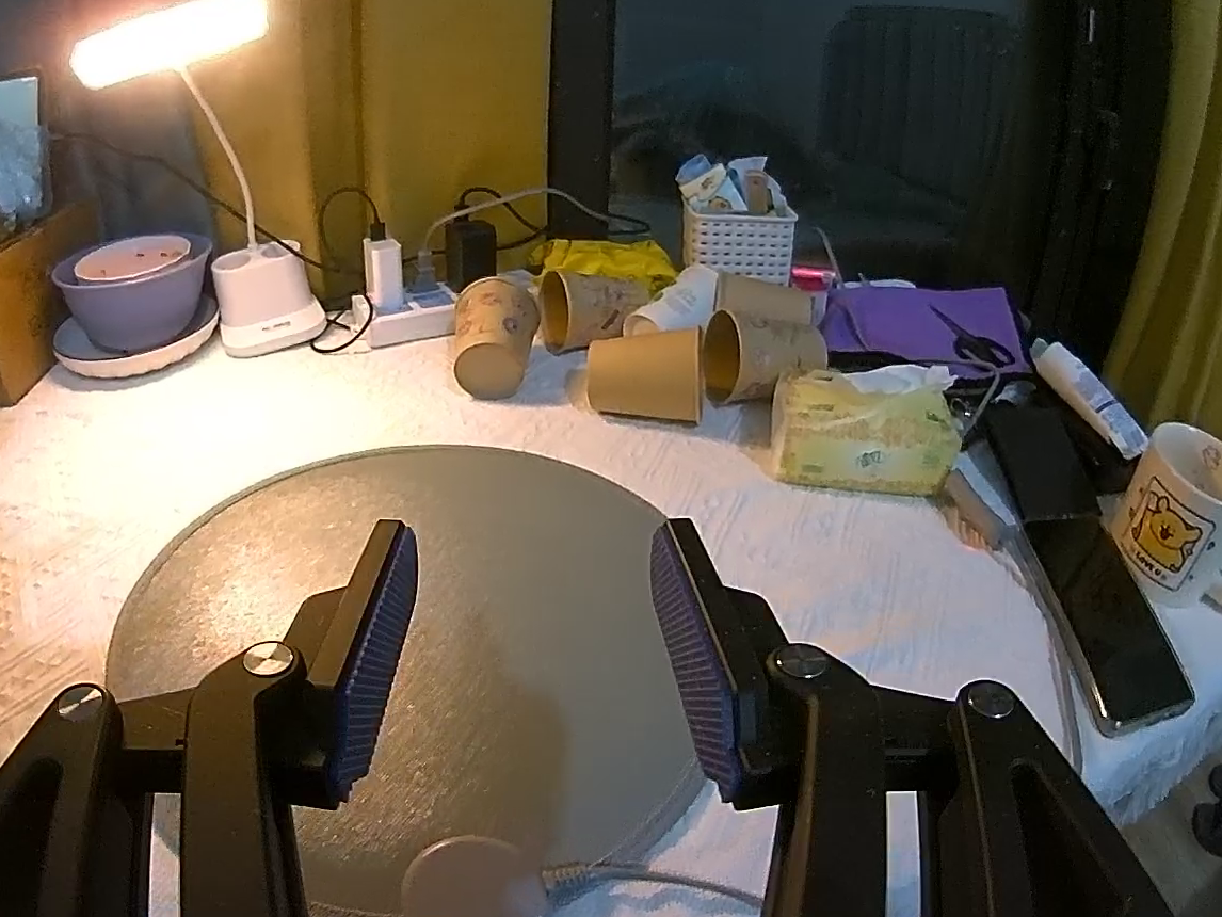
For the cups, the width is 8.4 cm.
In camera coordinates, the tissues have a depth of 36.9 cm.
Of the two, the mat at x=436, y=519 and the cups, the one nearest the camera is the mat.
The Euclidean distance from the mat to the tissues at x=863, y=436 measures 26.4 cm.
